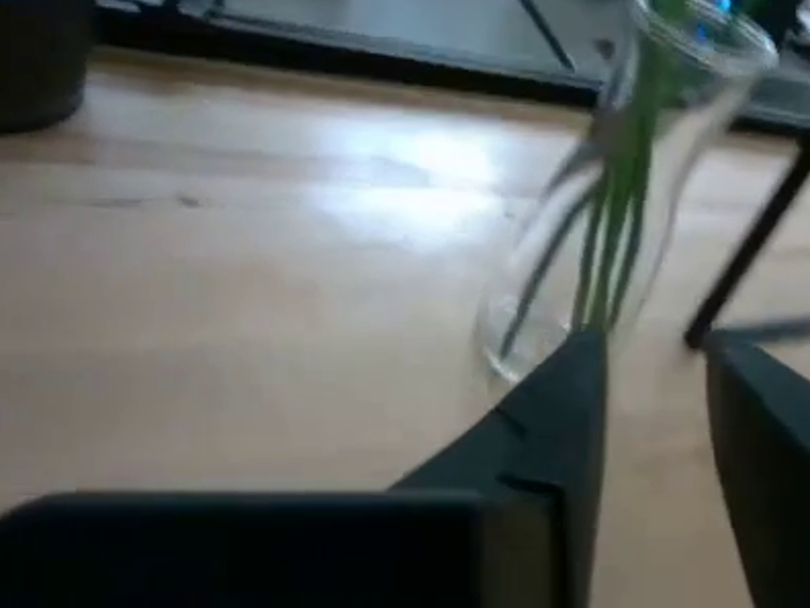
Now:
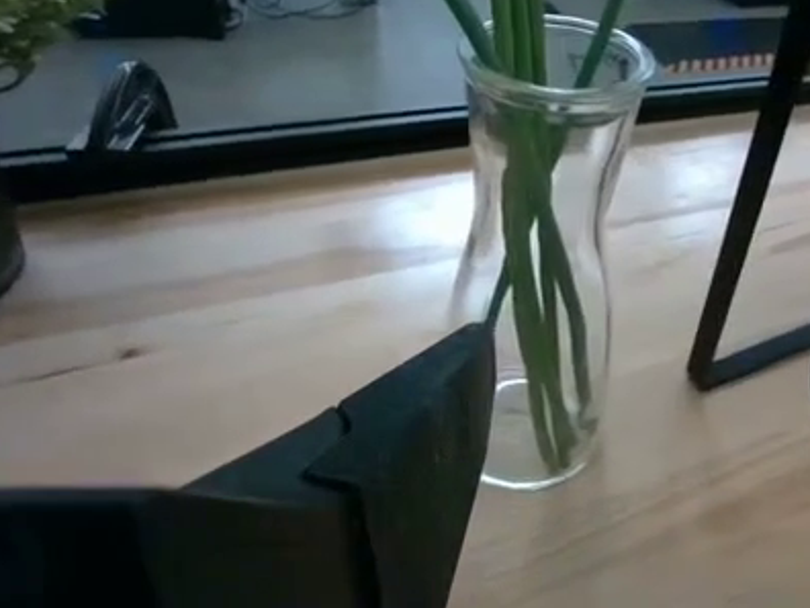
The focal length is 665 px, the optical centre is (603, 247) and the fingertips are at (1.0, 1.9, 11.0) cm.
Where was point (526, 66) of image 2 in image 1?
[677, 14]
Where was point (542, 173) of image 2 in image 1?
[654, 118]
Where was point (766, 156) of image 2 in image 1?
[795, 171]
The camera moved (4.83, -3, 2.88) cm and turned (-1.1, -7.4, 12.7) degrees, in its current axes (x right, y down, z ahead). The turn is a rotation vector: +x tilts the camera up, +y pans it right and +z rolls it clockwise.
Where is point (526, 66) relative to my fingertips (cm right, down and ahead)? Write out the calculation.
Same point in image 1: (677, 14)
Lens distortion: small
Without the rotation = (677, 14) rotated by (1.1, 7.4, -12.7) degrees = (709, -25)
Shift in x = 709 - 526 = 183 px
Pixels from centre = 709 - 603 = 106 px
Depth = (focal length × move right - pixels from centre × move ahead) / shift = (665 × 4.83 - 106 × 2.88) / 183 = (3211.95 - 305.28) / 183 = 2906.67 / 183 = 15.9 cm
Right of the camera = (x - centre x) × depth / focal length = (526 - 603) × 15.9 / 665 = -1.8 cm
Down from the camera = (y - centre y) × depth / focal length = (66 - 247) × 15.9 / 665 = -4.3 cm
From the fingertips = (right, down, depth) - fingertips = (-1.8, -4.3, 15.9) - (1.0, 1.9, 11.0) = (-2.8, -6.2, 4.9) cm
Between the fingers? no
